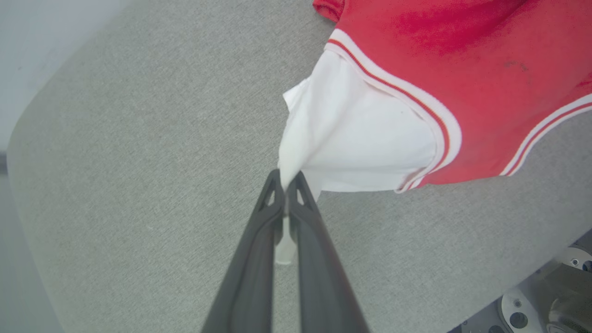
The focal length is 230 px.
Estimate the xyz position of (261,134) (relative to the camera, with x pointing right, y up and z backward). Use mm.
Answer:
(-32, 23, -215)

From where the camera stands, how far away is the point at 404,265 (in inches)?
7.62

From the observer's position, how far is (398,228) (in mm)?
195

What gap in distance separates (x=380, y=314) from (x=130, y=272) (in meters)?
0.246

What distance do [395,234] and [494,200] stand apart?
0.295 feet

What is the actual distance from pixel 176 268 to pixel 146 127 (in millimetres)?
149

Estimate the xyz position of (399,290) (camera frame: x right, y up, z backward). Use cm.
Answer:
(9.0, -11.5, -19.4)

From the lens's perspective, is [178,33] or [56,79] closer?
[178,33]

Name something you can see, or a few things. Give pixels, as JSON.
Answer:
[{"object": "white sleeve", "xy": [360, 133]}]

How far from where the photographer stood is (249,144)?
21.6 cm

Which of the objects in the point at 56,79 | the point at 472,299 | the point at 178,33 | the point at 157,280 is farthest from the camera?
the point at 56,79

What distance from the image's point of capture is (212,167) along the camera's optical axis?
0.219 m

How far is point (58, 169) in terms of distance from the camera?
10.20 inches

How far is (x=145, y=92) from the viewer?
0.807ft

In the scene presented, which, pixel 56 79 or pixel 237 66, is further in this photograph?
pixel 56 79

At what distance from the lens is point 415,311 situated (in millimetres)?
193

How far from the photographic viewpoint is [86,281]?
23.4 centimetres
